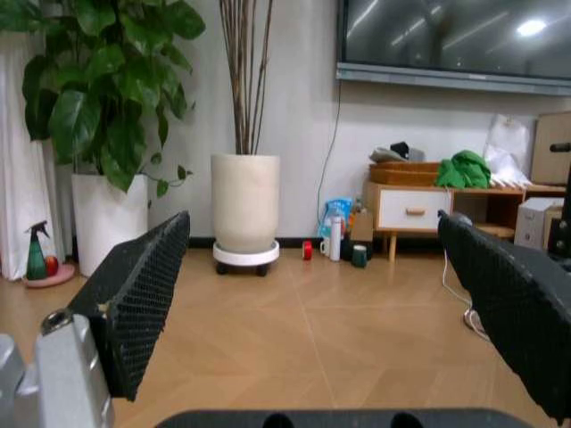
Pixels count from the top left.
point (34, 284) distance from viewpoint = 1.4 m
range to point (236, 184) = 1.5 m
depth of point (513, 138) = 2.1 m
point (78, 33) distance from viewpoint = 1.4 m
